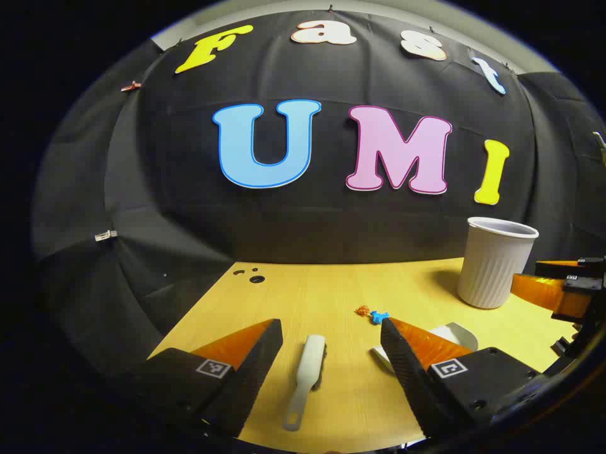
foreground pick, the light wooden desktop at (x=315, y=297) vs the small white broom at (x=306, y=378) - The small white broom.
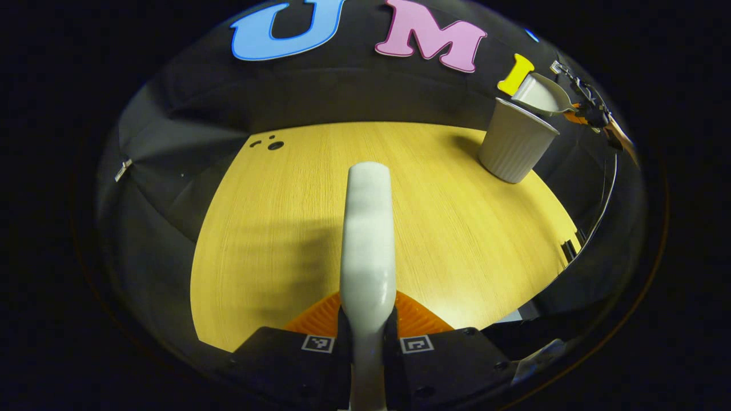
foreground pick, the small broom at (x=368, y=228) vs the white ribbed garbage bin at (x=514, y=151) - The small broom.
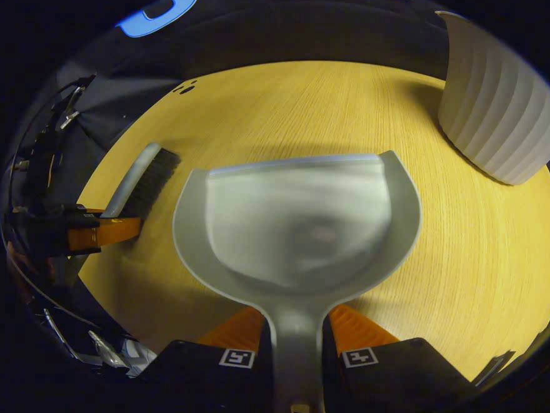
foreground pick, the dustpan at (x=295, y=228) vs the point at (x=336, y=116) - The dustpan at (x=295, y=228).
